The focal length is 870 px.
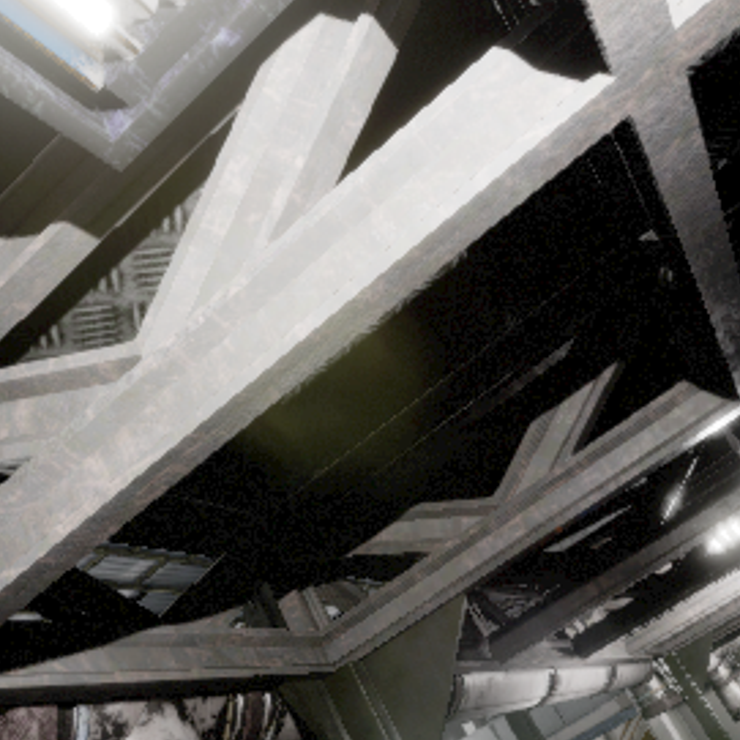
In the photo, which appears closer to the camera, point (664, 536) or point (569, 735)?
point (664, 536)

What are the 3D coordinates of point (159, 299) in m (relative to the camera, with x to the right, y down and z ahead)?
(-0.40, -0.12, 1.75)

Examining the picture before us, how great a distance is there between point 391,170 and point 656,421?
2.03 meters

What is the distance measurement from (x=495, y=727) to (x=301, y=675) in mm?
23667

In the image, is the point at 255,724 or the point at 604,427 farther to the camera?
the point at 604,427

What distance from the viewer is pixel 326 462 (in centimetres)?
381

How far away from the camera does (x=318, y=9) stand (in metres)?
1.79

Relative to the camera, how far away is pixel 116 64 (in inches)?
62.3

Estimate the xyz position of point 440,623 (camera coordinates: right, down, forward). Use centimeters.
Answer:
(29, 104, 340)

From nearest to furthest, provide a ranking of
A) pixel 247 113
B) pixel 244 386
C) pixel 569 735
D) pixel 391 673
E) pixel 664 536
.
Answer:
pixel 244 386 < pixel 247 113 < pixel 391 673 < pixel 664 536 < pixel 569 735

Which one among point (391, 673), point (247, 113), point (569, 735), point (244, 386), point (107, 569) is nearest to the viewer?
point (244, 386)

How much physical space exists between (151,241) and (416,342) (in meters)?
1.26

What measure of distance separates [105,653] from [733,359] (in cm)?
210

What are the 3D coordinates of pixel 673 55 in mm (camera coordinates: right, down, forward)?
(470, -465, 1436)

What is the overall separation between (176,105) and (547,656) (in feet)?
18.2

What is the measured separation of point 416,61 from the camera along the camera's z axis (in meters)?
2.34

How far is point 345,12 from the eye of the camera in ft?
5.82

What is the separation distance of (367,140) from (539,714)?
24651mm

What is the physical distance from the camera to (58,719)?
2.41 m

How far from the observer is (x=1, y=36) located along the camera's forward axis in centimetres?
152

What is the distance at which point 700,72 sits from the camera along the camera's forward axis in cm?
290

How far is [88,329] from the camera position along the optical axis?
2.52 m

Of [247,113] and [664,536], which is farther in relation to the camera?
[664,536]
